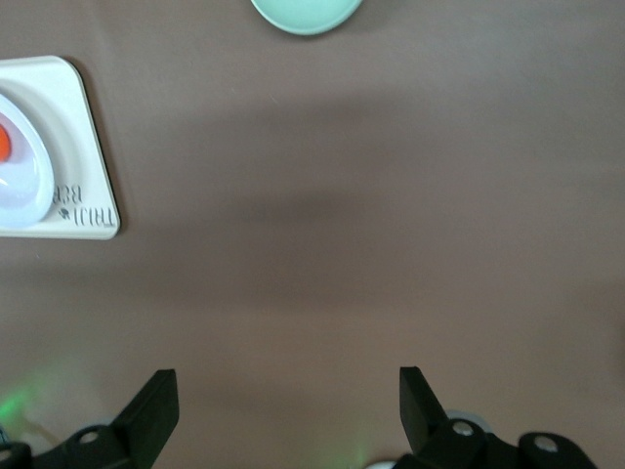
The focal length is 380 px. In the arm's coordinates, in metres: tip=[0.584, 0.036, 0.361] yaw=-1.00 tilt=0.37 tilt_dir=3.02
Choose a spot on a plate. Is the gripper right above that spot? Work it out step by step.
Plate: pixel (296, 17)
Going straight down, the gripper lands at: (369, 177)
Error right in the picture ≈ -0.085 m
Error up in the picture ≈ 0.182 m
Picture right, in the arm's axes = (cos(yaw), sin(yaw)) = (cos(-1.00), sin(-1.00)) = (0.540, -0.841)
Picture up, in the arm's axes = (-sin(yaw), cos(yaw)) = (0.841, 0.540)
Move = error right · picture right + error up · picture up = -0.085 · (0.540, -0.841) + 0.182 · (0.841, 0.540) = (0.107, 0.170) m
Goal = tip + move = (0.584, 0.036) + (0.107, 0.170) = (0.691, 0.206) m
Length of the move = √(0.107² + 0.170²) = 0.201 m
Lined up (within 0.02 m)? 0.201 ≥ 0.02, so no
